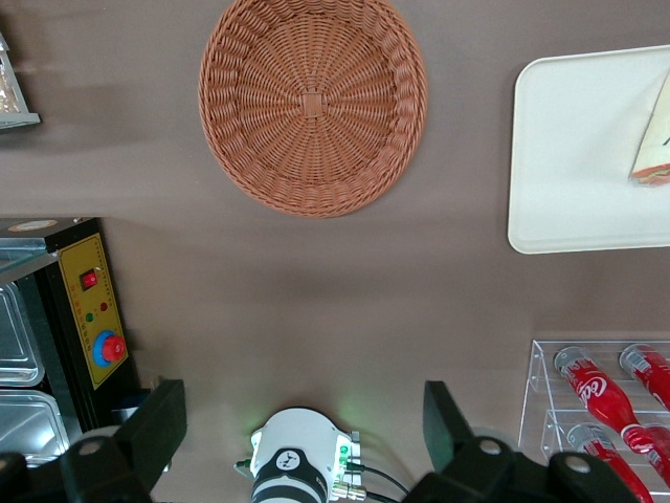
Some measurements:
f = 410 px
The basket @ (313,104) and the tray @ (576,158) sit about 37 cm from each other.
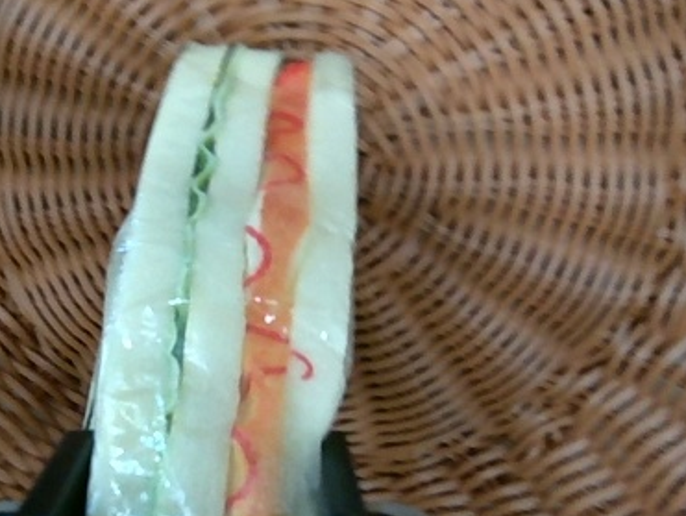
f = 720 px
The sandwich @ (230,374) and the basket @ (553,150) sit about 11 cm from each other.
